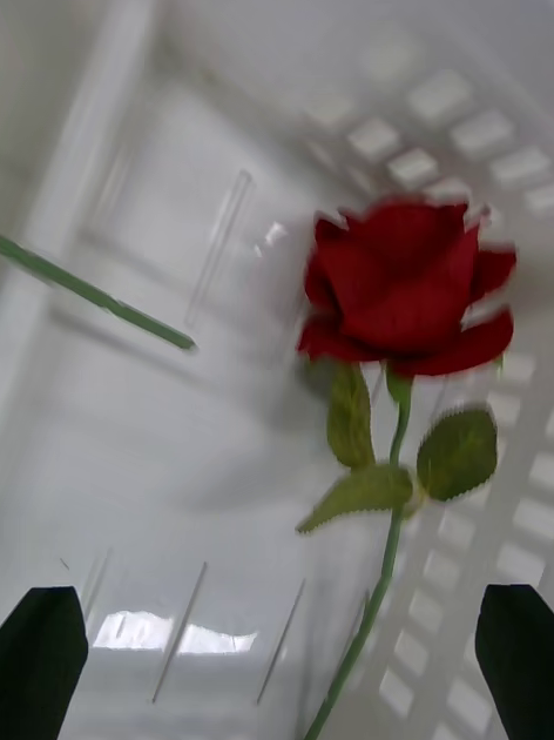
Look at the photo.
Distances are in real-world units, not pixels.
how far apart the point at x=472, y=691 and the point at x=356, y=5 ~0.308 meters
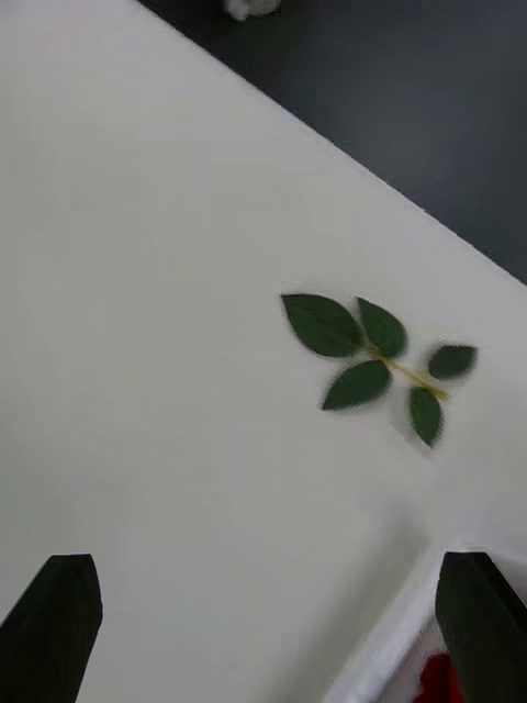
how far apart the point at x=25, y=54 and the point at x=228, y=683 ~0.590 meters
